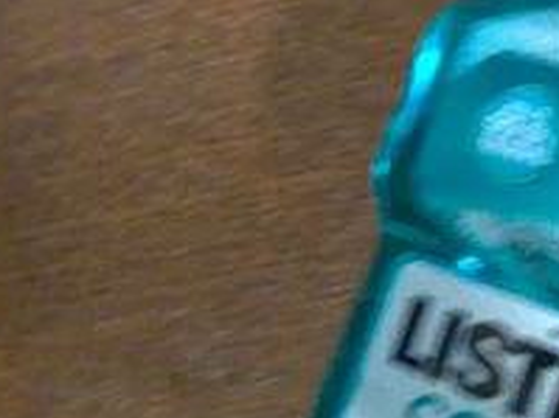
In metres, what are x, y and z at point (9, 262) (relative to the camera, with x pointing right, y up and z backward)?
(-0.049, -0.010, -0.171)

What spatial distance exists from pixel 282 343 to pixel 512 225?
58 mm

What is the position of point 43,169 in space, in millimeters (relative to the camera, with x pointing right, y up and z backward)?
(-42, 7, -171)

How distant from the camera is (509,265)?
108 mm

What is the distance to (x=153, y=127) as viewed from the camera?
0.542 ft

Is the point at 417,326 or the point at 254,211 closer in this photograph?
the point at 417,326

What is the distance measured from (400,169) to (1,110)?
0.089 meters

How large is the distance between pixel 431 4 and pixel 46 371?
0.093 m

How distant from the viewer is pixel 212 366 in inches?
6.19

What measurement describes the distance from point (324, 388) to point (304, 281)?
32mm

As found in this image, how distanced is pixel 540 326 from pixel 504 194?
0.016 m

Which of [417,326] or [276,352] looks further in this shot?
[276,352]

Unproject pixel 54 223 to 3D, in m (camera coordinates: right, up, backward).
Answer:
(-0.040, -0.003, -0.169)

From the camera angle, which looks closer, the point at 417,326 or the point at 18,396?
the point at 417,326

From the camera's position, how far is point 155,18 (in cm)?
16.7

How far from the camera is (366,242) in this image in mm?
151

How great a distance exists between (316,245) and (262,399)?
28 millimetres

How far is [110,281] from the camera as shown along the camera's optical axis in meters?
0.165

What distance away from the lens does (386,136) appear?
0.407 feet

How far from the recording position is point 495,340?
0.108 m

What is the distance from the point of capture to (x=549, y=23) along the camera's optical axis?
11.1 centimetres
